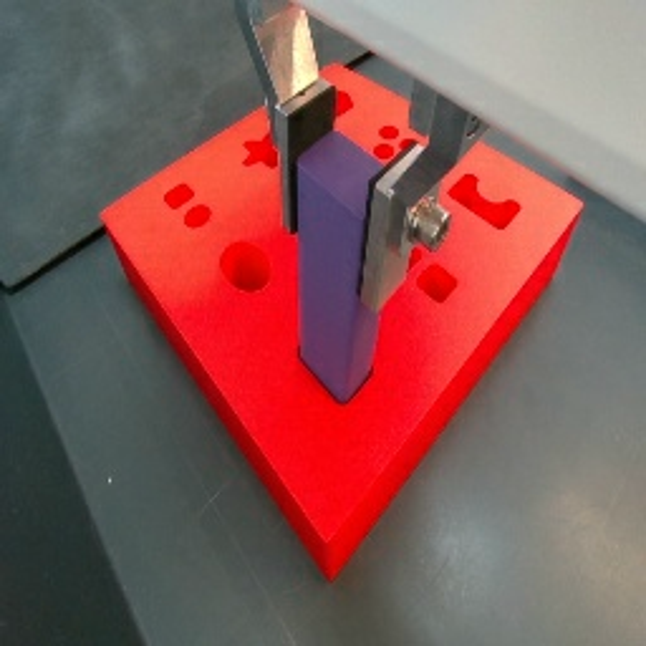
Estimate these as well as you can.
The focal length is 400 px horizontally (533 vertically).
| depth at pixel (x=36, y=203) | 31.2 cm |
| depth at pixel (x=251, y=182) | 27.6 cm |
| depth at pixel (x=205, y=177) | 28.2 cm |
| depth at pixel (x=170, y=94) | 35.9 cm |
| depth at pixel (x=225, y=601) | 19.4 cm |
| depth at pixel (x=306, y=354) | 19.3 cm |
